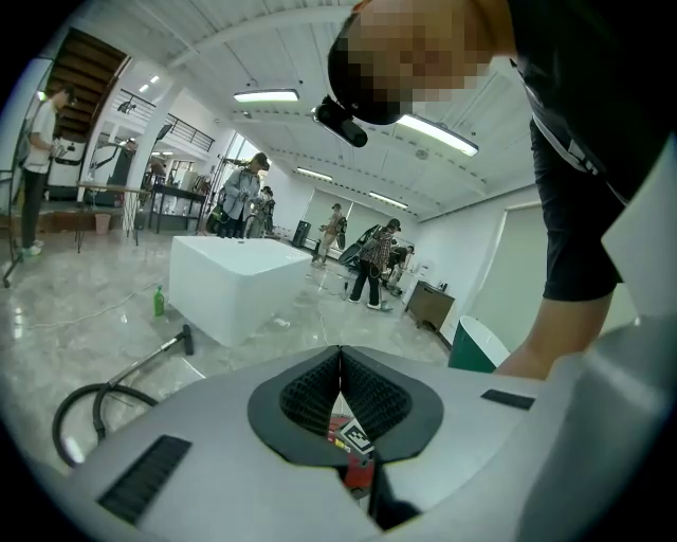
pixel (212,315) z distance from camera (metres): 0.91
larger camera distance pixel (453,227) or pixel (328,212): pixel (328,212)
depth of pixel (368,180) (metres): 4.15
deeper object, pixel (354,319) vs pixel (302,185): pixel (302,185)
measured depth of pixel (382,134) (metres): 2.18
